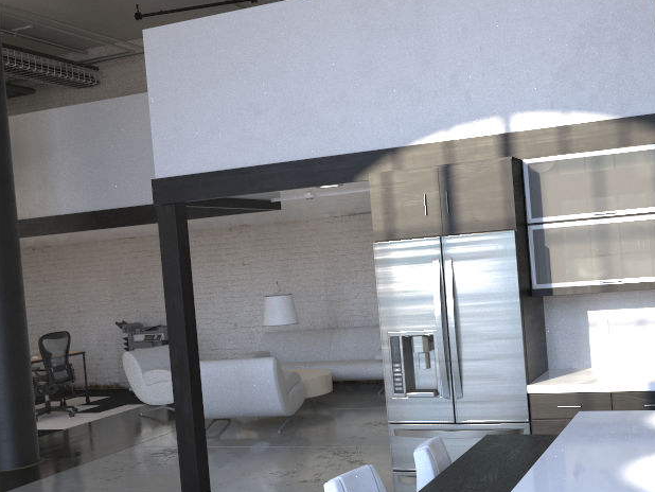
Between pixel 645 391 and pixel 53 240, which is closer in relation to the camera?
pixel 645 391

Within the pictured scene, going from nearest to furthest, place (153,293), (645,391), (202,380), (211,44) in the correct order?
(645,391), (211,44), (202,380), (153,293)

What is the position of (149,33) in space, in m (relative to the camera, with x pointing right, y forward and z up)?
(-1.31, 7.01, 1.56)

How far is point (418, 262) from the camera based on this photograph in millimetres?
5497

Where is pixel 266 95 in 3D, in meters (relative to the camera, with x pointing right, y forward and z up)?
(-0.43, 6.63, 1.05)

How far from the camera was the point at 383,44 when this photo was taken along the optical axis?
20.6 ft

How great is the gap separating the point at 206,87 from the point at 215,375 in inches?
139

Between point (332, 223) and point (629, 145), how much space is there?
24.4 feet

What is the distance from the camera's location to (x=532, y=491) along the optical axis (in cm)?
270

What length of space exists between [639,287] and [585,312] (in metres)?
0.53

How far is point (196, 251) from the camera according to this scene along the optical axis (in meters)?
13.7

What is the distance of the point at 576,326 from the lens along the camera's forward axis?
19.1 ft

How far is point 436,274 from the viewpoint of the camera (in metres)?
5.43

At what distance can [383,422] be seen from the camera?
951 cm

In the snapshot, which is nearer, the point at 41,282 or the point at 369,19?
the point at 369,19

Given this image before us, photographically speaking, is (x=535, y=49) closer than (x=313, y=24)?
Yes

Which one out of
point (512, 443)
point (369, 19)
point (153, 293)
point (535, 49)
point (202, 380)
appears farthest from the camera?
point (153, 293)

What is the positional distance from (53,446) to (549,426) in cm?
614

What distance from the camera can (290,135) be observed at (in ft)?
21.5

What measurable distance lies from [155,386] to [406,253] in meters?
6.48

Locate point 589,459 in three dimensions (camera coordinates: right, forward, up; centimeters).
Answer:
(86, 304, -70)

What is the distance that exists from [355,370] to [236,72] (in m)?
5.67

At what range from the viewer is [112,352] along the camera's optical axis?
14.4 m
